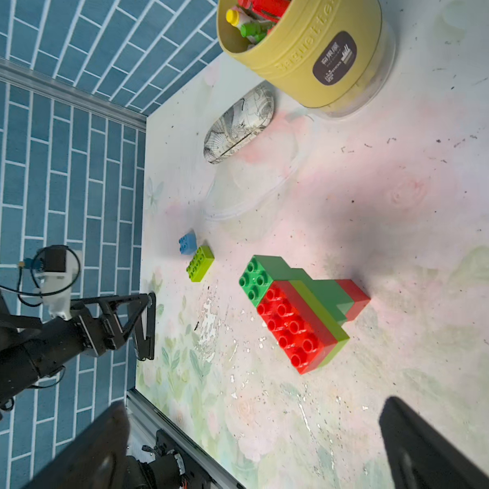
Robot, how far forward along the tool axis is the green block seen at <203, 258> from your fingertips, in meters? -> approximately 0.402 meters
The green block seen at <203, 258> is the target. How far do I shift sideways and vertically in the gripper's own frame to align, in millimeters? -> left: 92 millimeters; down: 158 millimeters
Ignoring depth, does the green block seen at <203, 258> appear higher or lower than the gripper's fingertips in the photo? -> higher
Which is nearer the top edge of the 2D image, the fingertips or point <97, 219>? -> point <97, 219>
